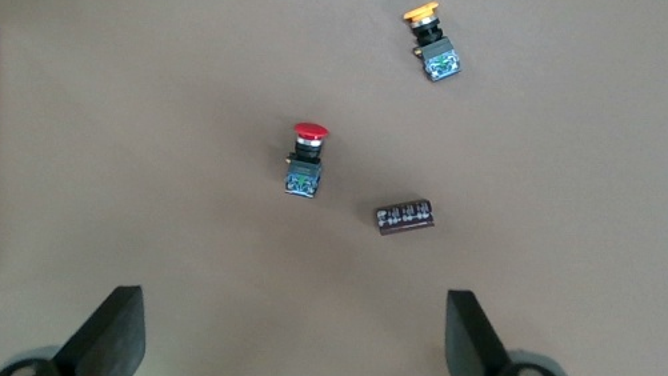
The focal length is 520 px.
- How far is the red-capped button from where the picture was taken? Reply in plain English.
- 56.4 centimetres from the camera.
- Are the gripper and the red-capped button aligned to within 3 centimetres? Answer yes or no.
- yes
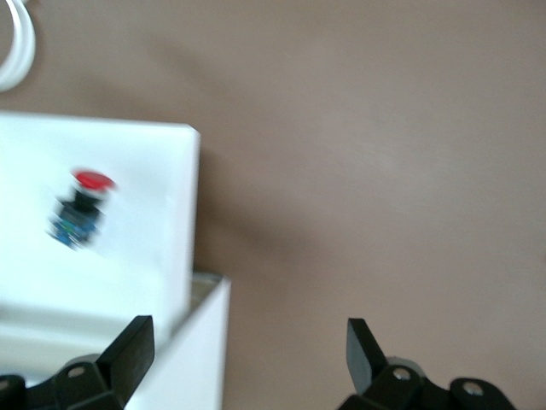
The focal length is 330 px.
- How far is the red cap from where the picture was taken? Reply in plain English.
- 34.6 centimetres from the camera.
